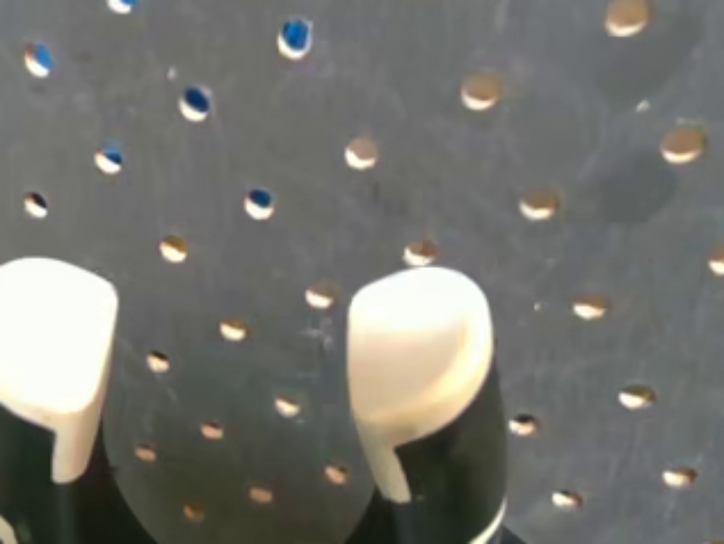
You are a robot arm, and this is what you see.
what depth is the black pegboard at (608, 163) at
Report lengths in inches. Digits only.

4.2

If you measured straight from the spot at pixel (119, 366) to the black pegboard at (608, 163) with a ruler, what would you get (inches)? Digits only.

3.6

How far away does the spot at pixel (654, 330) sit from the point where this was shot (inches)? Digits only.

4.7

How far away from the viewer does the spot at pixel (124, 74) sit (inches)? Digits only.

4.3

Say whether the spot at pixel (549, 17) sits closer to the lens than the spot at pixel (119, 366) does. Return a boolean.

True

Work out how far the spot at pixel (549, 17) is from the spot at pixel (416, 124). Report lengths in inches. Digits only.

0.8

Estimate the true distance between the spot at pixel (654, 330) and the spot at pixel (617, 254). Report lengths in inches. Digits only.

0.6

